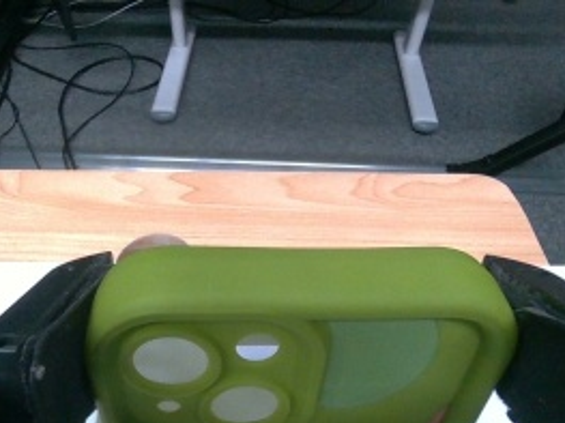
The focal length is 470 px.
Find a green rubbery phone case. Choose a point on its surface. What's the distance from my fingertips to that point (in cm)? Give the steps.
Where the fingertips would meet: pixel (283, 283), depth ≈ 11.2 cm
Green rubbery phone case: pixel (295, 366), depth ≈ 7.8 cm
Ahead = object depth - fingertip depth = 7.8 - 11.2 = -3.4 cm
Right of the fingertips ≈ -0.1 cm
Down from the fingertips ≈ 1.2 cm
Straight-line distance = √(ahead² + right² + down²) = √((-3.4)² + (-0.1)² + 1.2²) = 3.6 cm
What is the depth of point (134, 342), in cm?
7.4
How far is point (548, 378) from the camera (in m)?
0.074
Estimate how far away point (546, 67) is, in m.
1.546
